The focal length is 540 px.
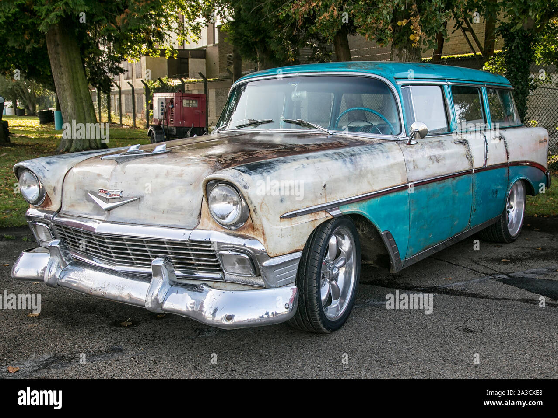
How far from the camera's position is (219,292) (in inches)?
110

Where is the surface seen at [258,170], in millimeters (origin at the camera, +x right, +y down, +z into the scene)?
(-105, -200, 2834)

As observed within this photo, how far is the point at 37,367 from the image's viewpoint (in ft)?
9.45

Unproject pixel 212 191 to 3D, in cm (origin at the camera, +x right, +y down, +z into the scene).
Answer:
(-35, -9, 282)

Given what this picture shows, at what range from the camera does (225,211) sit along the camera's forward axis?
2.78m

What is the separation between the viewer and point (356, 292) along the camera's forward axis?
3554 mm

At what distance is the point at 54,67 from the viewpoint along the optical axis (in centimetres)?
1381

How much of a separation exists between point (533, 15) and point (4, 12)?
35.1ft

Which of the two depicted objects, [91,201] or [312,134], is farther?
[312,134]

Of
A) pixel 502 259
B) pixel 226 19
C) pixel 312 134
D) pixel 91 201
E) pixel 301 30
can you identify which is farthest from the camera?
pixel 226 19

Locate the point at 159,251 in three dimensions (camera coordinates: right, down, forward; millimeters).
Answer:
(-661, 235, 2990)

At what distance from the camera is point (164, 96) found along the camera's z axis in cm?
2060

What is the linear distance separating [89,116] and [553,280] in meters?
12.9

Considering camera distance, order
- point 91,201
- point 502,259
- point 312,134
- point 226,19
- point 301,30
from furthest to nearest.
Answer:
point 226,19, point 301,30, point 502,259, point 312,134, point 91,201

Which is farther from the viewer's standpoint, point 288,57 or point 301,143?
point 288,57

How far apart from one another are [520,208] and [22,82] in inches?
1729

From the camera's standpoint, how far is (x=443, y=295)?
161 inches

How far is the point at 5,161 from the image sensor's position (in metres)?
12.7

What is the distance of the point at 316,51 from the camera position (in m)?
18.2

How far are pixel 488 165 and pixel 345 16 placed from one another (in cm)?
517

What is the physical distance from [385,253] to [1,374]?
2391mm

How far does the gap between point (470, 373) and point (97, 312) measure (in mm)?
2396

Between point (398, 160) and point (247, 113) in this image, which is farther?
point (247, 113)
